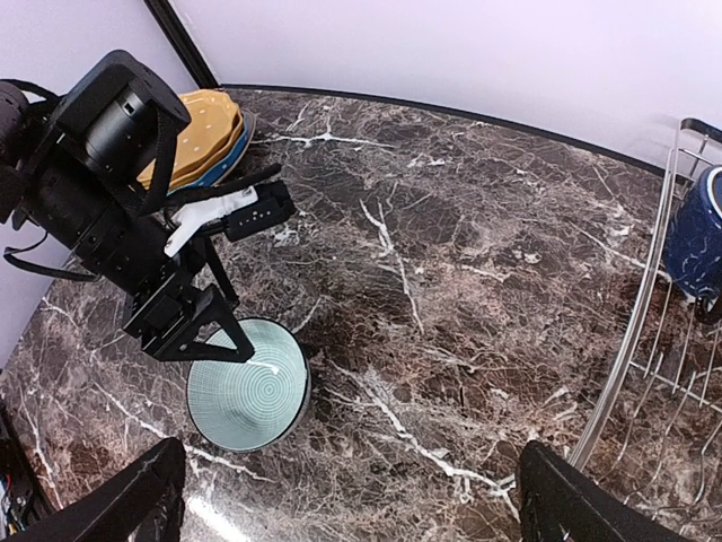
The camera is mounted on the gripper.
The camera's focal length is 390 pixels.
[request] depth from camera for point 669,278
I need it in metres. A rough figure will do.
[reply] 0.28 metres.
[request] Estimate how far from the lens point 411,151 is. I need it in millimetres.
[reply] 443 millimetres.
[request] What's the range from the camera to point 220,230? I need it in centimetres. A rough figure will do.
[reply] 26 centimetres.
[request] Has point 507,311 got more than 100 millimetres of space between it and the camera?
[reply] Yes.
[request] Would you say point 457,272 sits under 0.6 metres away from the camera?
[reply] Yes.
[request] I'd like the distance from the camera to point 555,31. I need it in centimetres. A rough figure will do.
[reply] 31 centimetres.
